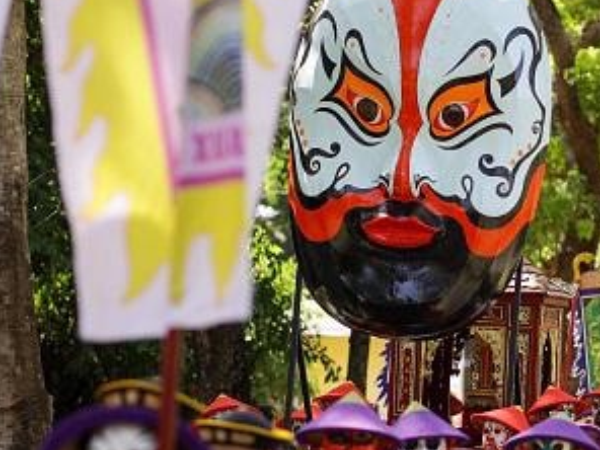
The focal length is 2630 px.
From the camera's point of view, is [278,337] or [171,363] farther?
[278,337]

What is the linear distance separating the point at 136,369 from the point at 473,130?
37.7ft

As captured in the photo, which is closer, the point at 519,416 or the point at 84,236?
the point at 84,236

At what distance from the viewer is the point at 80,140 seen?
5462 millimetres

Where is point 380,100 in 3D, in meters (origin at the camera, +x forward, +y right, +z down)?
(13.58, 0.41, -0.64)

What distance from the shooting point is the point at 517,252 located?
14.0 metres

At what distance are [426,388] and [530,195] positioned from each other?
4154mm

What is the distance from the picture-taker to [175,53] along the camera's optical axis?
5.46 metres

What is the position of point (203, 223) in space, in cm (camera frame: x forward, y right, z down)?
(536, -19, 0)

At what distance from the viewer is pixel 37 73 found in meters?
23.3

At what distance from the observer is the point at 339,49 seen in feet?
45.5

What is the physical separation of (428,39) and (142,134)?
831 centimetres

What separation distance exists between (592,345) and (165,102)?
16.1 metres

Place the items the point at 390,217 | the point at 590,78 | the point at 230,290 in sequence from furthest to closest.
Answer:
1. the point at 590,78
2. the point at 390,217
3. the point at 230,290

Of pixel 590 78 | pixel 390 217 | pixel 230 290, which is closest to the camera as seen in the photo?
pixel 230 290

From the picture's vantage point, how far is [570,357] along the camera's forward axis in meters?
23.0

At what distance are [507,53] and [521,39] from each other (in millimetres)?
177

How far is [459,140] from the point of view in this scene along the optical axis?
1346 cm

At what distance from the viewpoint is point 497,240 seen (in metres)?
13.4

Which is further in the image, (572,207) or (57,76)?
(572,207)

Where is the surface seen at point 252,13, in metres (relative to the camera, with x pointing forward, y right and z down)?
(5.58, -0.10, -0.45)

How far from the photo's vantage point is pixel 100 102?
547cm

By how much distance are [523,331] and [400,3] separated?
331 inches
